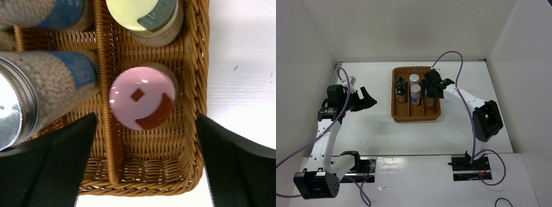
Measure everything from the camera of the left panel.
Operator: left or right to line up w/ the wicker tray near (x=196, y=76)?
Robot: From what I can see, right.
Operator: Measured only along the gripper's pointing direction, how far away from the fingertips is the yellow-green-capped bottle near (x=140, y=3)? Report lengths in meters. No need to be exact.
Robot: About 0.04 meters.
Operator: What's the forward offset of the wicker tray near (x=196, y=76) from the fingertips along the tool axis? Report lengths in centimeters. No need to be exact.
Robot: 5 centimeters in the pointing direction.
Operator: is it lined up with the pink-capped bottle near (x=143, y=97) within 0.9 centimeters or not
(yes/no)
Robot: No.
